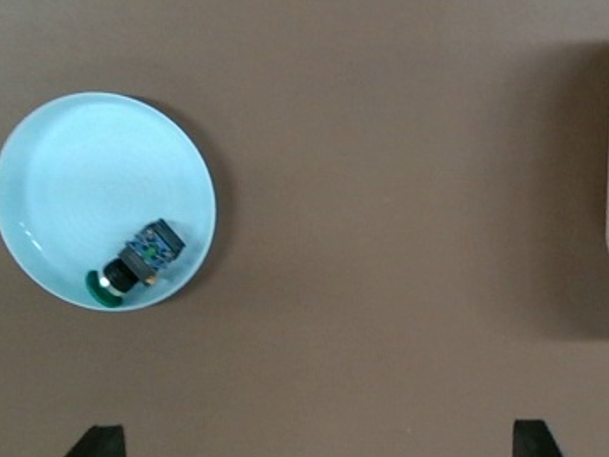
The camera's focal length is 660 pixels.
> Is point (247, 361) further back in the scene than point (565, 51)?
Yep.
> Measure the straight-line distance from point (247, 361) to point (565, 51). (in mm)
Close to 380 millimeters.
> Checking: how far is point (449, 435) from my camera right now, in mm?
It's roughly 597 millimeters from the lens.
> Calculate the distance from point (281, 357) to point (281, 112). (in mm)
Approximately 217 millimeters.
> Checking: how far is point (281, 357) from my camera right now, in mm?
It's about 596 millimeters away.
